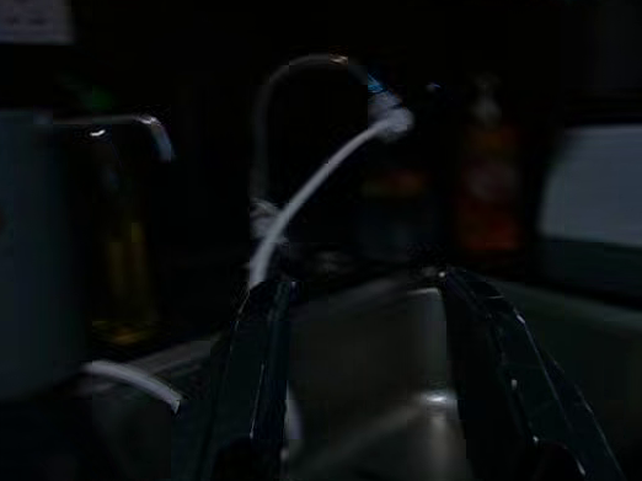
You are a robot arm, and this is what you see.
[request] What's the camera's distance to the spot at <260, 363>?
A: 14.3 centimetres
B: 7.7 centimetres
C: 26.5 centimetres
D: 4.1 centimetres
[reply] B
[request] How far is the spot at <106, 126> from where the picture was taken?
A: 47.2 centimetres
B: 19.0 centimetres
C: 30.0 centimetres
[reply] A
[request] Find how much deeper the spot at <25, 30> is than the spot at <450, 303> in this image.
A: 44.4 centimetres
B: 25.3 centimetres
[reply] A
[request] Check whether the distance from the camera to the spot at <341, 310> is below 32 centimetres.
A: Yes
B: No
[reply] B
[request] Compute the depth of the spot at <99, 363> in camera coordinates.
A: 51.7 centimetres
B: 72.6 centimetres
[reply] A
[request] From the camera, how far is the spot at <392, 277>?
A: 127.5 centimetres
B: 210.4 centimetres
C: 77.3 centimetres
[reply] C
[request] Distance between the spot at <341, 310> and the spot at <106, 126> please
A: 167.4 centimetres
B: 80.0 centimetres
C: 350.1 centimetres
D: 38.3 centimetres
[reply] D
